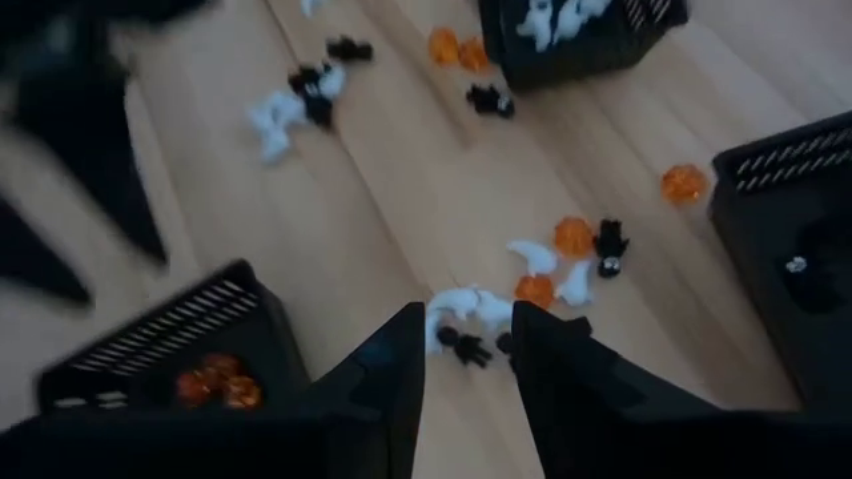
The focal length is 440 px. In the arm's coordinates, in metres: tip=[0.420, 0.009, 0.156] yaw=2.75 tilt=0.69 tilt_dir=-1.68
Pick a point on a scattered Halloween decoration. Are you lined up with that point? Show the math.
Scattered Halloween decoration: at (534, 272)
Going straight down, the gripper lands at: (505, 349)
Error right in the image ≈ 0.019 m
Error up in the image ≈ 0.045 m
Image right, in the arm's axes = (cos(yaw), sin(yaw)) = (cos(2.75), sin(2.75)) = (-0.924, 0.382)
Image up, in the arm's axes = (-sin(yaw), cos(yaw)) = (-0.382, -0.924)
Move = error right · image right + error up · image up = 0.019 · (-0.924, 0.382) + 0.045 · (-0.382, -0.924) = (-0.035, -0.034) m
Target = tip + move = (0.420, 0.009) + (-0.035, -0.034) = (0.385, -0.025) m
Length of the move = √((-0.035)² + (-0.034)²) = 0.049 m
Lined up (within 0.02 m)? 0.049 ≥ 0.02, so no
